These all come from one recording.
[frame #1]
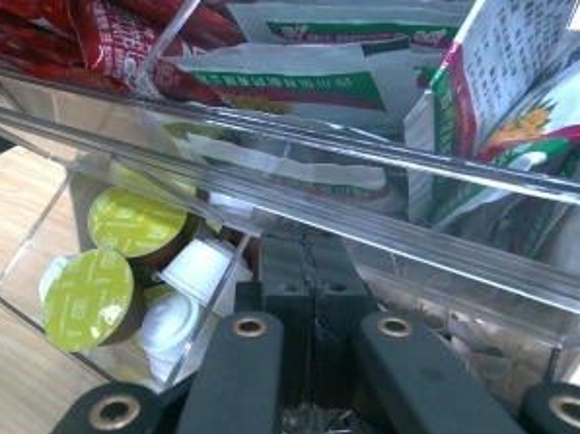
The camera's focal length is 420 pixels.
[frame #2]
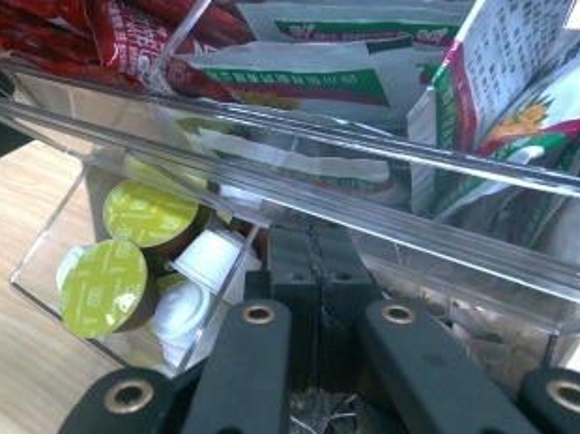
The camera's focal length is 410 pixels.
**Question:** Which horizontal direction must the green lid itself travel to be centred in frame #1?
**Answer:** Right

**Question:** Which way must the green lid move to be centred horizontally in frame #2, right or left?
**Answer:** Right

